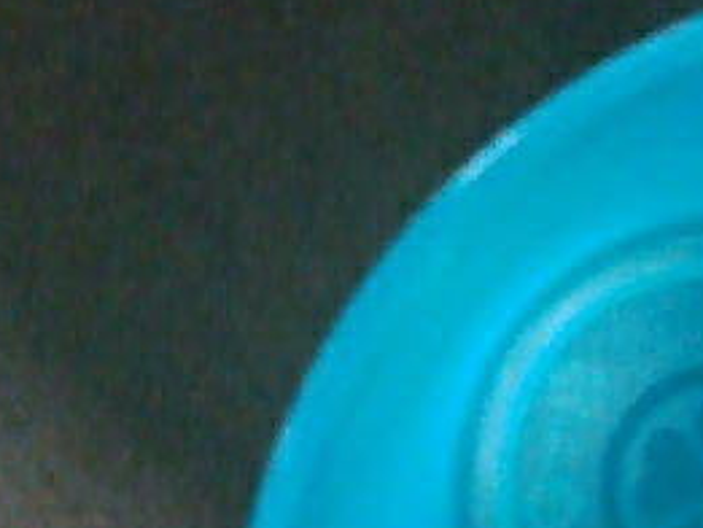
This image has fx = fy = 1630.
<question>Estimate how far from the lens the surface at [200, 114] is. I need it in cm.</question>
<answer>Roughly 16.3 cm from the viewpoint.</answer>
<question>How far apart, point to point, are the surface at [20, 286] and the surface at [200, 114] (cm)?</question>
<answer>Somewhere around 2.5 cm.</answer>
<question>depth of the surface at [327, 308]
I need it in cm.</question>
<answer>Depth: 16.2 cm.</answer>
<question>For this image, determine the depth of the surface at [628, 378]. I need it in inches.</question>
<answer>That's 6.3 in.</answer>
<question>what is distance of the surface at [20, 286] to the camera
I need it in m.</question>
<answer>Around 0.164 m.</answer>
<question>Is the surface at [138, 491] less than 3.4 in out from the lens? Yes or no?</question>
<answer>no</answer>
